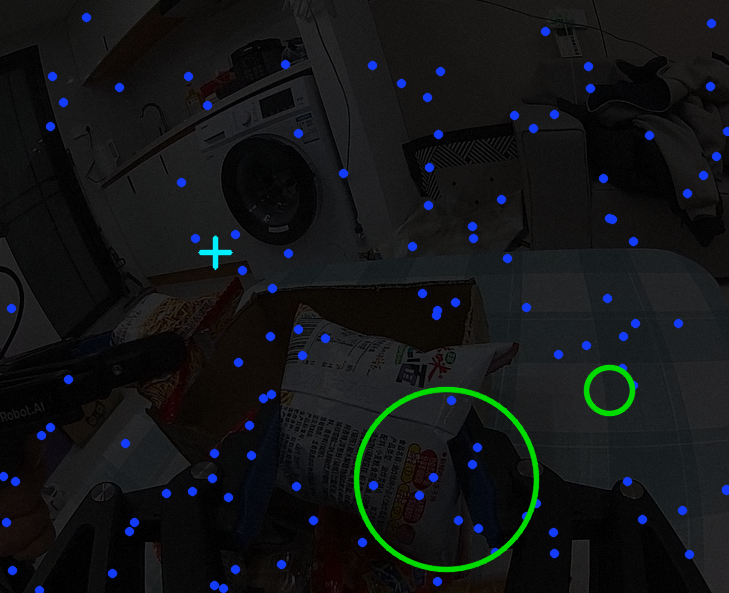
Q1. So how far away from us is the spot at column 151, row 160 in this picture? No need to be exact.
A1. About 1975mm from the camera.

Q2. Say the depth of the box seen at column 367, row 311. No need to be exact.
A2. Looks like 326mm.

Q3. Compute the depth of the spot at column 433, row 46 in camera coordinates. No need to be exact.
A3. 1685mm.

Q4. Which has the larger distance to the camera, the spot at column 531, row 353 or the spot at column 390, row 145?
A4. The spot at column 390, row 145 is the more distant one.

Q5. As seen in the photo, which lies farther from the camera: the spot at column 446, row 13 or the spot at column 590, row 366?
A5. The spot at column 446, row 13, it's more distant.

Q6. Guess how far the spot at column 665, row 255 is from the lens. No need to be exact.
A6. Close to 409mm.

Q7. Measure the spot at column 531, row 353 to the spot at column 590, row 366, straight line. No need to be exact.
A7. Around 68mm.

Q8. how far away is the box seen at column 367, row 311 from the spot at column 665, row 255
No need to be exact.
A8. approx 477mm

